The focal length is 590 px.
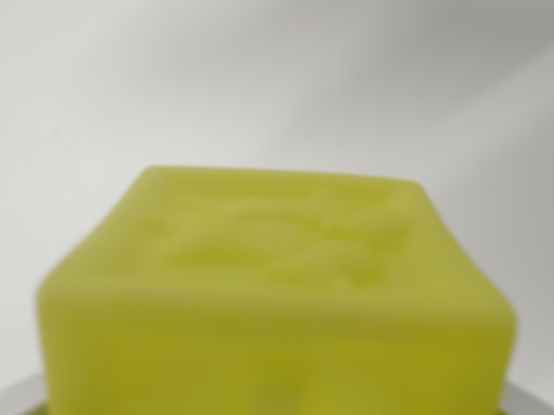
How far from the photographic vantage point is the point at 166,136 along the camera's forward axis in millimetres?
277

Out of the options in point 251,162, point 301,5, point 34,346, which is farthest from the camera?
point 34,346

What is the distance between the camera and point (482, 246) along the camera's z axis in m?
0.30

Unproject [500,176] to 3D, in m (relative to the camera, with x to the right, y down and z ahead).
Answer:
(0.106, -0.015, 0.283)

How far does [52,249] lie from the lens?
296mm

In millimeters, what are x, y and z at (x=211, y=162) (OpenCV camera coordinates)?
(-31, -21, 282)

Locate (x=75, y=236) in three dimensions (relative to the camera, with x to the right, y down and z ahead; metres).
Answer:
(-0.098, 0.014, 0.293)

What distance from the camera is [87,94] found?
27.0 centimetres

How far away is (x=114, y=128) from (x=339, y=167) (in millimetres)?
107

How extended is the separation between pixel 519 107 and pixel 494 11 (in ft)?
0.15

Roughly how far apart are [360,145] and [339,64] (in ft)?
0.13

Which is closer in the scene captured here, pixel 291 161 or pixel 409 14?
pixel 409 14

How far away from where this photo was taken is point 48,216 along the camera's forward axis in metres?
0.29

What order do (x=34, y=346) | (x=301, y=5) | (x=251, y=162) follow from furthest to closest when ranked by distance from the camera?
1. (x=34, y=346)
2. (x=251, y=162)
3. (x=301, y=5)

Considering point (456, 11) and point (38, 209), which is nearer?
point (456, 11)

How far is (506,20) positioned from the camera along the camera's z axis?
25.8 cm

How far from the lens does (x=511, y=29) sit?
10.23 inches

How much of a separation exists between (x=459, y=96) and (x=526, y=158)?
0.146ft

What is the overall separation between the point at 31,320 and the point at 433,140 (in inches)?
8.66

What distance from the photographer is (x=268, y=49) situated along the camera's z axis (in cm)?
26.3

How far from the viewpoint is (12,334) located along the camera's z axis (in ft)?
1.03

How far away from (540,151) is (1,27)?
0.820 feet

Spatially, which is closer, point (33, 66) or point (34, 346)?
point (33, 66)
